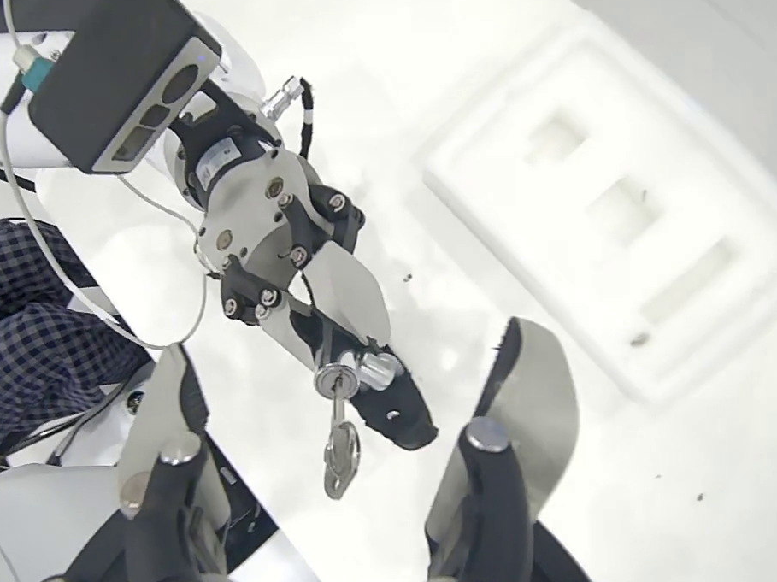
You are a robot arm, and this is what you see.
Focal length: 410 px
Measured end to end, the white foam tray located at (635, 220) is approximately 12 in.
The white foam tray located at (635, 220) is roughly 9 in across.
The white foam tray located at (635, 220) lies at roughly 14 in from the camera.
